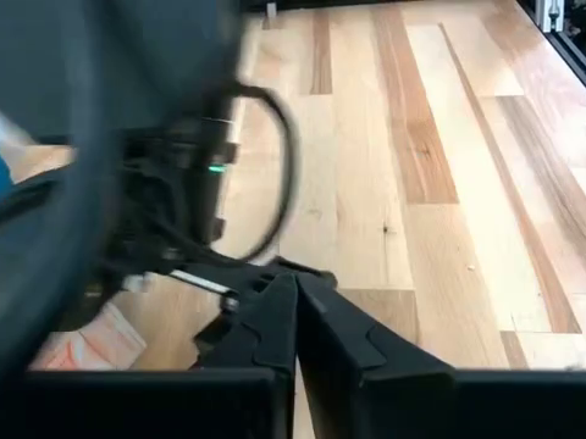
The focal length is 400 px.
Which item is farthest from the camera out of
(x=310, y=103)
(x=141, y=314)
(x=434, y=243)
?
(x=310, y=103)

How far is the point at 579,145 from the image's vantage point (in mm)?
335

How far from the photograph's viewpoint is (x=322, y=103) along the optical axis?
396 mm

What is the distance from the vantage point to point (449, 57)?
17.17 inches

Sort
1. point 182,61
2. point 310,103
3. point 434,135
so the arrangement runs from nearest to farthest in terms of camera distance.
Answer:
point 182,61 → point 434,135 → point 310,103

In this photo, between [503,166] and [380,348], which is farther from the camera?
[503,166]

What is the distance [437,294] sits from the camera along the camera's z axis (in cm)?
25.3

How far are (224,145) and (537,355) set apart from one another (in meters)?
0.204

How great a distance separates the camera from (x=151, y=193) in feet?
0.454

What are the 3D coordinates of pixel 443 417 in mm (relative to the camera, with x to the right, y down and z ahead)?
(14, 19, 38)

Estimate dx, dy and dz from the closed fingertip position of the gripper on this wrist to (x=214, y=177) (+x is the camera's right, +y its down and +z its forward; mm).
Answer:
(-35, -38, 58)

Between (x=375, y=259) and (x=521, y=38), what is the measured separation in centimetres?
34.8

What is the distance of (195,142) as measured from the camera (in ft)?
0.504

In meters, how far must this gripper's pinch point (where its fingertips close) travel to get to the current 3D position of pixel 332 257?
0.167

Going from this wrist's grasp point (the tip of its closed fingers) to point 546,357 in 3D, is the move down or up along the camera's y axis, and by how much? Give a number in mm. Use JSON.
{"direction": "down", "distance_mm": 56}

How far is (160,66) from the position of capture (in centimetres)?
8.9

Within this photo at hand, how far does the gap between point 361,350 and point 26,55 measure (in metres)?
0.096

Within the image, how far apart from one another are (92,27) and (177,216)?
0.246 ft

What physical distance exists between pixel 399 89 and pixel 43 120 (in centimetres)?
36.9

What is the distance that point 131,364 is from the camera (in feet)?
0.753

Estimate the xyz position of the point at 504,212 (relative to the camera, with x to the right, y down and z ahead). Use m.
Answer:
(0.151, -0.005, 0.294)

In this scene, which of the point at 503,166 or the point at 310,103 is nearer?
the point at 503,166

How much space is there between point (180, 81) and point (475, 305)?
225 mm

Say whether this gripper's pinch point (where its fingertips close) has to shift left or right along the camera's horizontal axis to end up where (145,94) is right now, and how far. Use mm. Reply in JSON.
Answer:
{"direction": "left", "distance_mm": 36}

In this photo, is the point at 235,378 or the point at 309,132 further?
the point at 309,132

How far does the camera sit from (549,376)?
0.121ft

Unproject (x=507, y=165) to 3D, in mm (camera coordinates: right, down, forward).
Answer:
(169, -43, 325)
